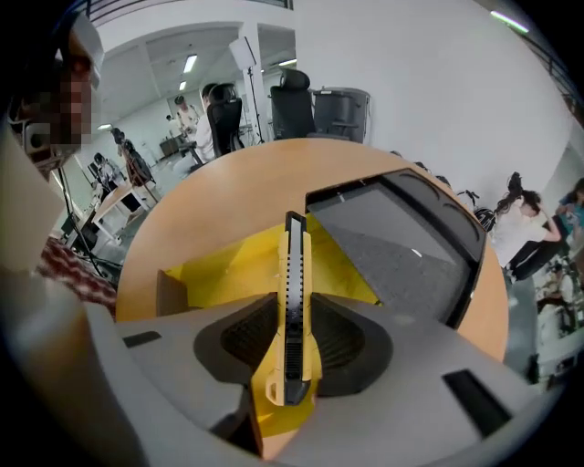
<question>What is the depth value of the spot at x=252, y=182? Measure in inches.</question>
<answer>14.0</answer>
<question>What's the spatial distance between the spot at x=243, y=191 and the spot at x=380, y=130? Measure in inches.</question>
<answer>88.4</answer>
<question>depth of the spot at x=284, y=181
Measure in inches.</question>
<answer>13.9</answer>
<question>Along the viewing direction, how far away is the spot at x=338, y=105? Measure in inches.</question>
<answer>46.0</answer>
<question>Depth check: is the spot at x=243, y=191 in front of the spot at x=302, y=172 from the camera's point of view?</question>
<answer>yep</answer>
